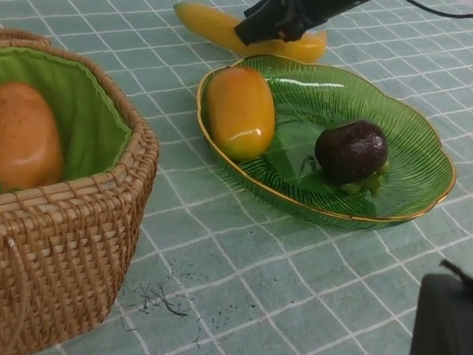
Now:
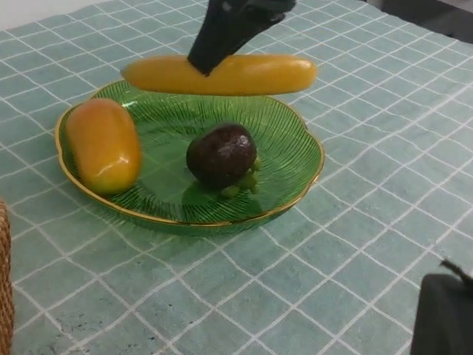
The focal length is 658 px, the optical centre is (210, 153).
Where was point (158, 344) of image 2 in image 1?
[257, 313]
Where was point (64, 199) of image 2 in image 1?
[191, 154]
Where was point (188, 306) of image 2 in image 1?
[292, 286]
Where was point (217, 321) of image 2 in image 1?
[317, 309]
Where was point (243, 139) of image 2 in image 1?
[378, 140]
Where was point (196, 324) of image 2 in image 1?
[296, 305]
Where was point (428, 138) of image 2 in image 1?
out of view
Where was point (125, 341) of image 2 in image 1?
[227, 301]
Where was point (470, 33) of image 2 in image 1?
out of view
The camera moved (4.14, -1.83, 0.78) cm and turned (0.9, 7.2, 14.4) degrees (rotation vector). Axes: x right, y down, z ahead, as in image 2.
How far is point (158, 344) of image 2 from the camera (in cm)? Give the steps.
In image 1: (257, 313)
Lens distortion: small
Without the rotation = (257, 313) rotated by (-0.9, -7.2, -14.4) degrees = (215, 317)
Disparity in x = 215 - 158 = 57 px
Pixels from centre = 215 - 210 = 5 px
Depth = (focal length · move right - pixels from centre · move ahead) / disparity = (658 · 4.14 - 5 · 0.78) / 57 = (2724.12 - 3.9) / 57 = 2720.22 / 57 = 47.7 cm
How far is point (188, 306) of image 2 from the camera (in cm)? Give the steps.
In image 1: (292, 286)
Lens distortion: small
Without the rotation = (292, 286) rotated by (-0.9, -7.2, -14.4) degrees = (241, 281)
Disparity in x = 241 - 188 = 53 px
Pixels from centre = 241 - 210 = 31 px
Depth = (focal length · move right - pixels from centre · move ahead) / disparity = (658 · 4.14 - 31 · 0.78) / 53 = (2724.12 - 24.18) / 53 = 2699.94 / 53 = 50.9 cm
